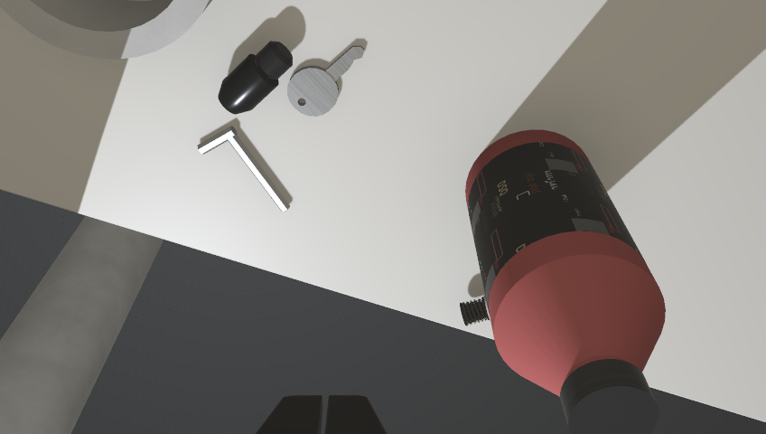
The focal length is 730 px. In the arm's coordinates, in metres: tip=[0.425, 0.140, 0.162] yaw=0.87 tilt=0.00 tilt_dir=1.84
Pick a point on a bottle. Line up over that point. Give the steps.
Bottle: at (565, 281)
Where the gripper would land: (360, 12)
Offset right in the image ≈ 0.077 m
Offset up in the image ≈ -0.066 m
Image right, in the arm's axes = (cos(yaw), sin(yaw)) = (cos(0.87), sin(0.87)) = (0.645, 0.764)
Image up, in the arm's axes = (-sin(yaw), cos(yaw)) = (-0.764, 0.645)
Move = offset right × image right + offset up × image up = 0.077 × (0.645, 0.764) + (-0.066) × (-0.764, 0.645) = (0.100, 0.016) m
New position = tip + move = (0.425, 0.140) + (0.100, 0.016) = (0.525, 0.156) m
Distance to move = √(0.100² + 0.016²) = 0.101 m
Lined up to begin with (within 0.02 m)? 0.101 ≥ 0.02, so no
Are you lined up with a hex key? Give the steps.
Hex key: at (247, 160)
Where the gripper would land: (360, 12)
Offset right in the image ≈ -0.059 m
Offset up in the image ≈ -0.073 m
Image right, in the arm's axes = (cos(yaw), sin(yaw)) = (cos(0.87), sin(0.87)) = (0.645, 0.764)
Image up, in the arm's axes = (-sin(yaw), cos(yaw)) = (-0.764, 0.645)
Move = offset right × image right + offset up × image up = -0.059 × (0.645, 0.764) + (-0.073) × (-0.764, 0.645) = (0.018, -0.092) m
New position = tip + move = (0.425, 0.140) + (0.018, -0.092) = (0.443, 0.048) m
Distance to move = √(0.018² + (-0.092)²) = 0.094 m
Lined up (within 0.02 m)? 0.094 ≥ 0.02, so no
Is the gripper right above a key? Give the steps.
Key: at (320, 84)
Where the gripper would land: (360, 12)
Offset right in the image ≈ -0.020 m
Offset up in the image ≈ -0.034 m
Image right, in the arm's axes = (cos(yaw), sin(yaw)) = (cos(0.87), sin(0.87)) = (0.645, 0.764)
Image up, in the arm's axes = (-sin(yaw), cos(yaw)) = (-0.764, 0.645)
Move = offset right × image right + offset up × image up = -0.020 × (0.645, 0.764) + (-0.034) × (-0.764, 0.645) = (0.013, -0.037) m
New position = tip + move = (0.425, 0.140) + (0.013, -0.037) = (0.438, 0.103) m
Distance to move = √(0.013² + (-0.037)²) = 0.039 m
Lined up (within 0.02 m)? 0.039 ≥ 0.02, so no
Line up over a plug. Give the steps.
Plug: at (255, 78)
Where the gripper would land: (360, 12)
Offset right in the image ≈ -0.047 m
Offset up in the image ≈ -0.024 m
Image right, in the arm's axes = (cos(yaw), sin(yaw)) = (cos(0.87), sin(0.87)) = (0.645, 0.764)
Image up, in the arm's axes = (-sin(yaw), cos(yaw)) = (-0.764, 0.645)
Move = offset right × image right + offset up × image up = -0.047 × (0.645, 0.764) + (-0.024) × (-0.764, 0.645) = (-0.012, -0.051) m
New position = tip + move = (0.425, 0.140) + (-0.012, -0.051) = (0.413, 0.089) m
Distance to move = √((-0.012)² + (-0.051)²) = 0.052 m
Lined up to begin with (within 0.02 m)? 0.052 ≥ 0.02, so no
